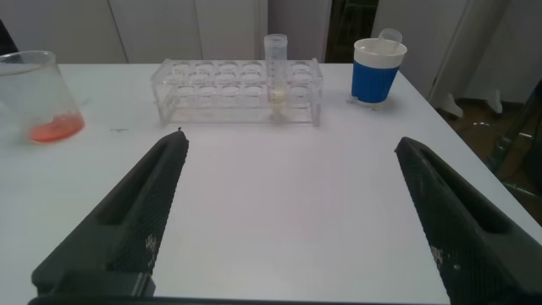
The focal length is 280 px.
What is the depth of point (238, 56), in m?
1.177
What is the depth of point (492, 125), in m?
1.613
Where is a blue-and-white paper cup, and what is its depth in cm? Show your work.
Position in the image: (378, 53)
Edges: (377, 104), (381, 39)
Span in the image = sqrt((381 - 377)**2 + (104 - 39)**2) = 65 px
Actual span ~ 10.3 cm
Depth = focal length * actual span / span in the image = 280 * 10.3 / 65 = 44.4 cm
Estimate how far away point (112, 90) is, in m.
0.508
